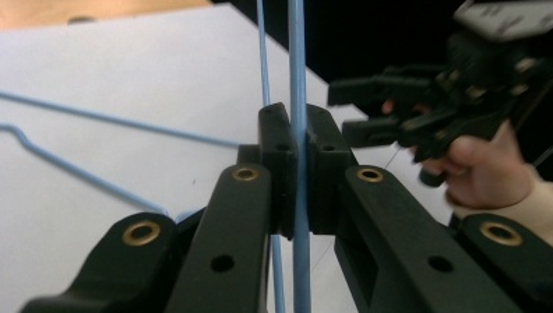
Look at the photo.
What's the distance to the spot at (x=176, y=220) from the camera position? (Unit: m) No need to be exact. roughly 0.25 metres
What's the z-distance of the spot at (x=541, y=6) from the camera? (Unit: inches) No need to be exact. roughly 8 inches
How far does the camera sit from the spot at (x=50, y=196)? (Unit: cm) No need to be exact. roughly 23 centimetres
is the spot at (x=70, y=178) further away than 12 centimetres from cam yes
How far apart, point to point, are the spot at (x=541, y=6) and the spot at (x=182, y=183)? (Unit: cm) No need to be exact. roughly 30 centimetres
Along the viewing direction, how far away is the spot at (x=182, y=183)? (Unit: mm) roughly 280 millimetres
